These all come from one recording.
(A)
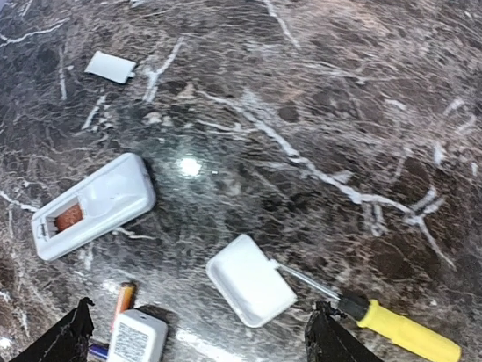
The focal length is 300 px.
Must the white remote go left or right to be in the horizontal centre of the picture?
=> Right
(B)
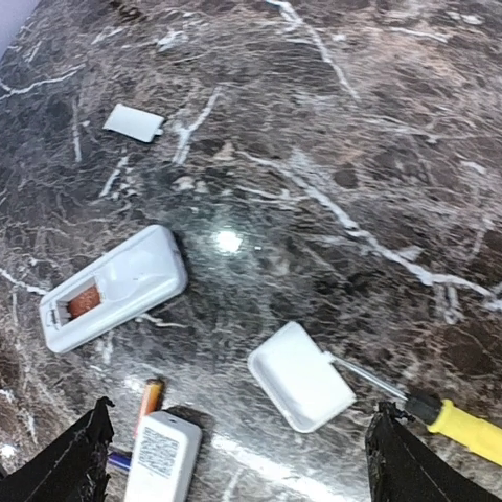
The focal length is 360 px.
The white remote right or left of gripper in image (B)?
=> Left
